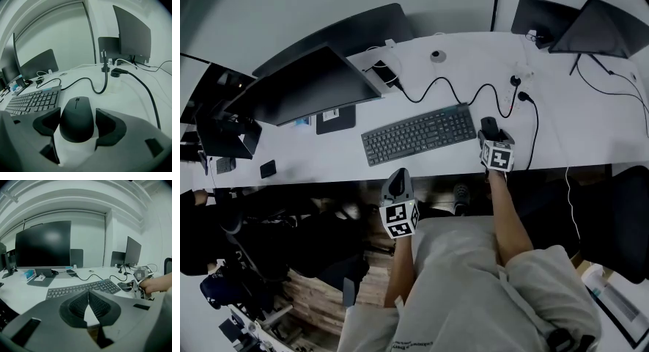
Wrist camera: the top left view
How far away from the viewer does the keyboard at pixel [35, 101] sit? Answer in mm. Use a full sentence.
The keyboard at pixel [35, 101] appears at a camera distance of 122 mm.
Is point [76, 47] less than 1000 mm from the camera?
yes
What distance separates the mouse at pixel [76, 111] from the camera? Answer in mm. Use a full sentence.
Measured from the camera, the mouse at pixel [76, 111] is 93 mm away.
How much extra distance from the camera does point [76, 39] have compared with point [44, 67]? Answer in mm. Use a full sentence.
The camera's distance to point [76, 39] is greater than its distance to point [44, 67] by 90 mm.
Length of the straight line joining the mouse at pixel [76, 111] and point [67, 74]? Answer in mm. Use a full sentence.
Measured in 3D, the distance from the mouse at pixel [76, 111] to point [67, 74] is 330 mm.
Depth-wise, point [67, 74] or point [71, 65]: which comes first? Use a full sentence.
When point [67, 74] and point [71, 65] are compared by distance to the camera, the closer is point [67, 74].
